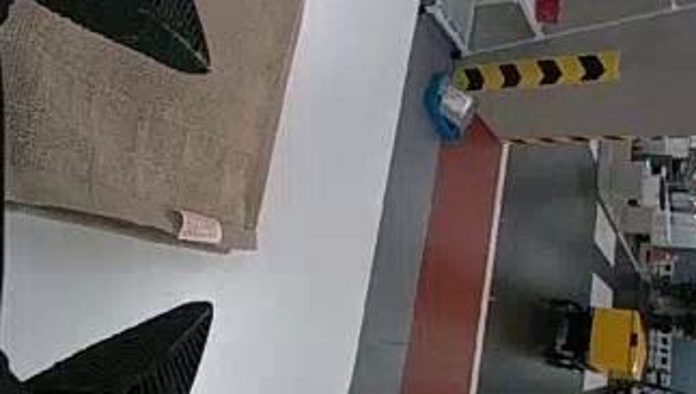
[request] Say the depth of the small tag at (199, 227). Tell me briefly.
[reply] Seen from the camera, the small tag at (199, 227) lies at a depth of 0.29 m.
[request] Looking at this photo, what's the depth of the point at (552, 184)? Tell me briefly.
[reply] The range from the camera to the point at (552, 184) is 4.07 m.
[request] From the camera's point of view, how much farther is the point at (324, 345) than the point at (227, 261)? Tell me briefly.
[reply] The difference in camera distance, the point at (324, 345) minus the point at (227, 261), is 0.08 m.
[request] Please report the distance between the lens and the point at (539, 244). Tell me briefly.
[reply] The camera sees the point at (539, 244) at a depth of 3.82 m.
